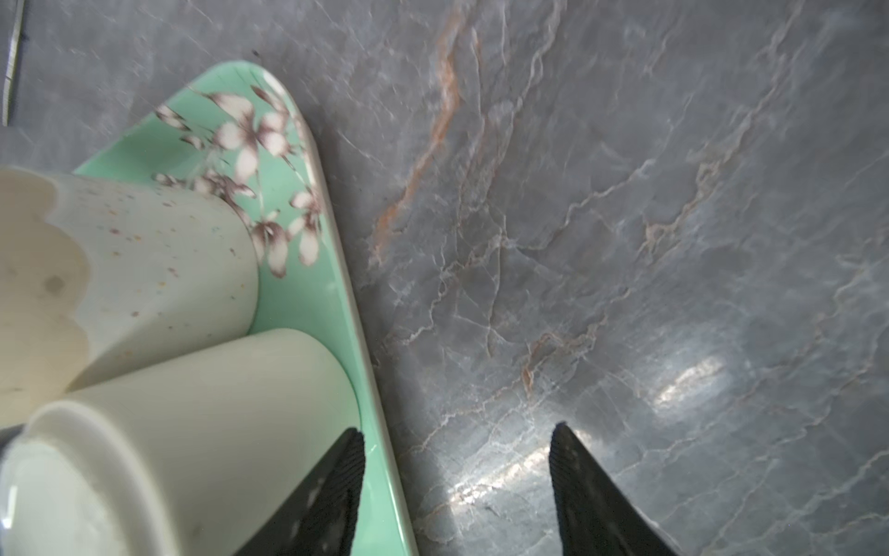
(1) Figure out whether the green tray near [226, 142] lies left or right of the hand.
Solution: left
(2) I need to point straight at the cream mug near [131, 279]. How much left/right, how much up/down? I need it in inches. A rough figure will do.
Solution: 5 left, then 1 up
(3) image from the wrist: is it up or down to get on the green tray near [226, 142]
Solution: up
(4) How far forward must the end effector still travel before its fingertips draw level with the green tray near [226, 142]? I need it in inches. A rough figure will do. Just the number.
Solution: 5
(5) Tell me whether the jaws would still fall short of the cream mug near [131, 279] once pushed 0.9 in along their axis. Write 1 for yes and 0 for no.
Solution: 1
